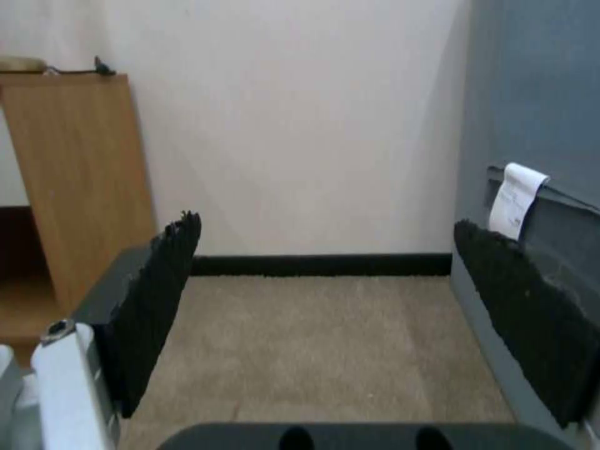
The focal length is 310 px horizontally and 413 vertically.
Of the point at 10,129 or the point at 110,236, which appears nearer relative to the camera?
the point at 10,129

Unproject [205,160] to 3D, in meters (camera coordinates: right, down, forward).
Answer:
(-0.260, -0.133, 0.829)

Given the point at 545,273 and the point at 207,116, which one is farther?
the point at 207,116

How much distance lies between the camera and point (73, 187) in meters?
0.612

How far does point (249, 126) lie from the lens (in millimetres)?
791

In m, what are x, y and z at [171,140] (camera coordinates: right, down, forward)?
(-0.351, -0.172, 0.826)

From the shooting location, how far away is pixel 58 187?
58.0 centimetres

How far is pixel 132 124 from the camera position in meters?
0.789

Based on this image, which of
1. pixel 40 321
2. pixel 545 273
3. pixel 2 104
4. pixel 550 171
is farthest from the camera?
pixel 40 321

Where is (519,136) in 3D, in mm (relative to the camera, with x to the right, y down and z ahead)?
(394, -120, 543)

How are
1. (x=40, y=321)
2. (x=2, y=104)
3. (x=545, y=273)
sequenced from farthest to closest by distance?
(x=40, y=321), (x=2, y=104), (x=545, y=273)

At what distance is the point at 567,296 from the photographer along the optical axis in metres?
0.076

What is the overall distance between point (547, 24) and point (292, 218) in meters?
0.600

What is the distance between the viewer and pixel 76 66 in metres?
0.806

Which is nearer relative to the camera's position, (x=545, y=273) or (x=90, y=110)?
(x=545, y=273)

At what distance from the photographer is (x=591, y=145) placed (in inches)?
20.26

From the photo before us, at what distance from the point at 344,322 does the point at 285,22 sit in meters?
0.547

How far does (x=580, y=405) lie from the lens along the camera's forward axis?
0.073 meters

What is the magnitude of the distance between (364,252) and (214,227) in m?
0.433

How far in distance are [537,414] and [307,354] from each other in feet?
1.255

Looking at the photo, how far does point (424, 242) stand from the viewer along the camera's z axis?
0.819 m

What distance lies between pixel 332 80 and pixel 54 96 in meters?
0.574

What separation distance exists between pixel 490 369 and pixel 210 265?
0.716 meters
